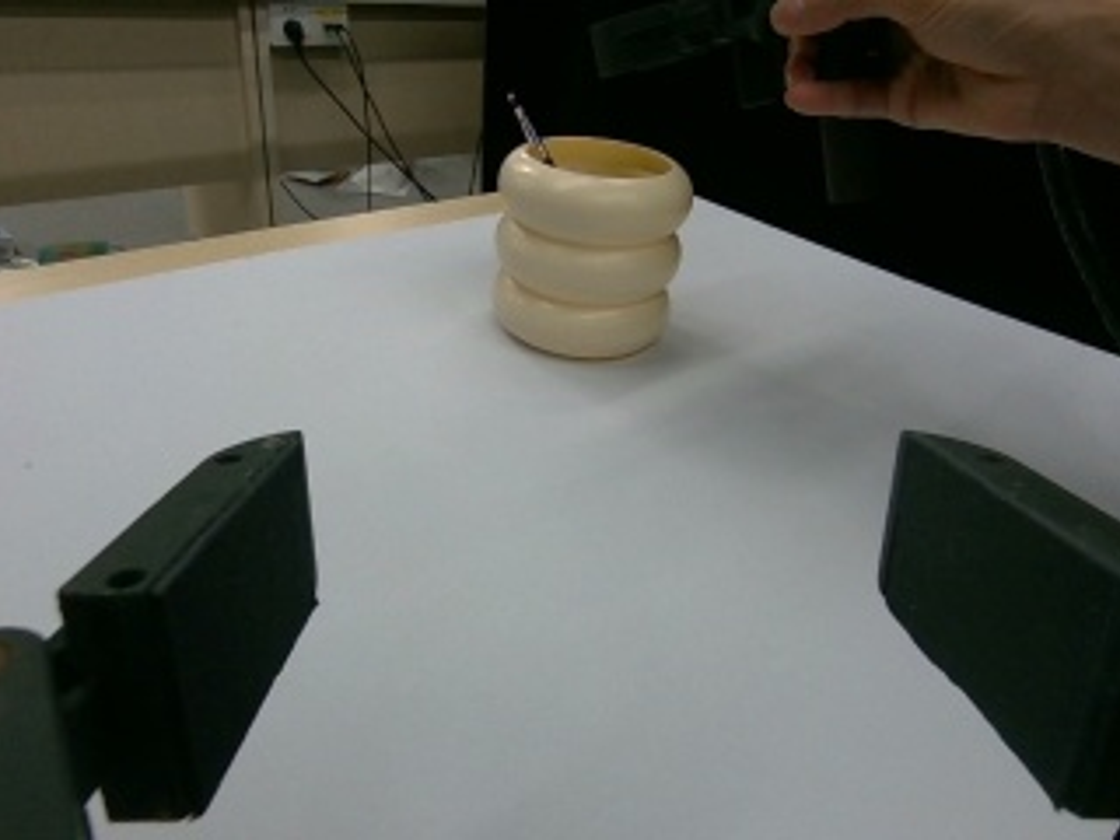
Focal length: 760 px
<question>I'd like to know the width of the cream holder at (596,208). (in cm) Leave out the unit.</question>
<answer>9.6</answer>
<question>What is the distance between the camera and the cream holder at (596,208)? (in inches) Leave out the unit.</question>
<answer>14.4</answer>
